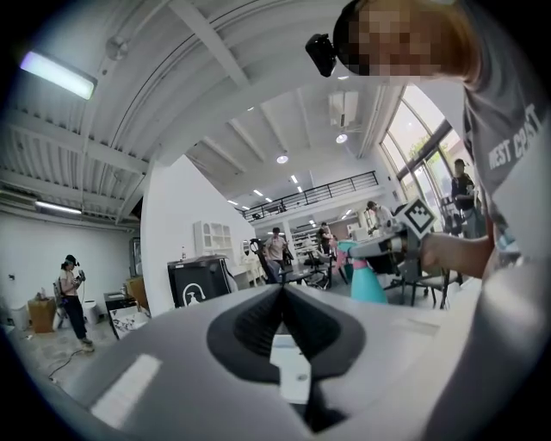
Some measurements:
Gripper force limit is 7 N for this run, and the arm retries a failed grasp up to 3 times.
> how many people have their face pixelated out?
Just one person has a pixelated face.
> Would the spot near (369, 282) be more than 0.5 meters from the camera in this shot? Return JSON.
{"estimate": false}
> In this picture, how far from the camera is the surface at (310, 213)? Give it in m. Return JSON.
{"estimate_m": 6.62}
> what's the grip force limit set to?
7 N
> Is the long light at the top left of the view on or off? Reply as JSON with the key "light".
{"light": "on"}
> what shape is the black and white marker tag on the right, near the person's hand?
Square, tilted like a diamond
